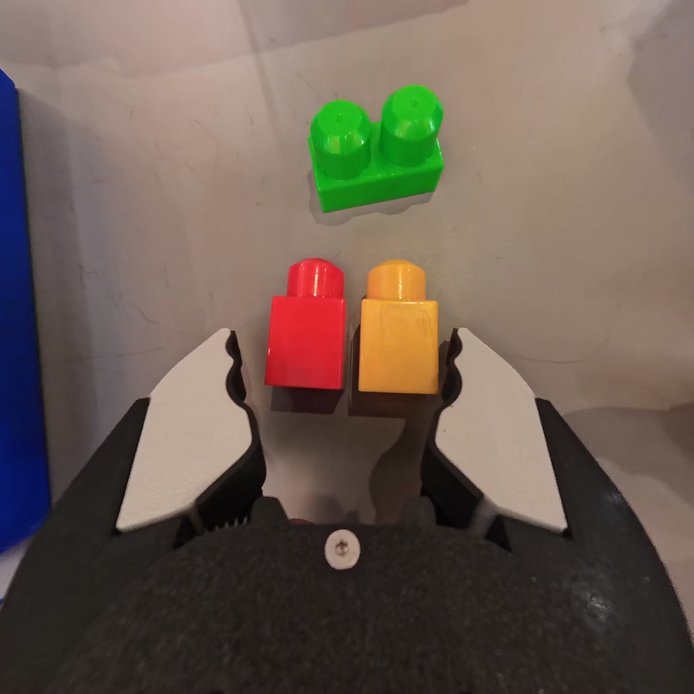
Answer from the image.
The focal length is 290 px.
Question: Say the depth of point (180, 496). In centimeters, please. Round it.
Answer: Roughly 6 cm.

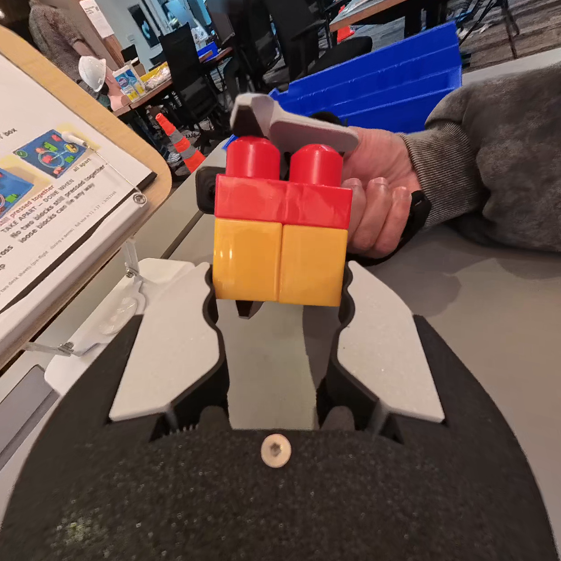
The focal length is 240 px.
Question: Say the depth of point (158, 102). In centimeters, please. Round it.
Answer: Roughly 248 cm.

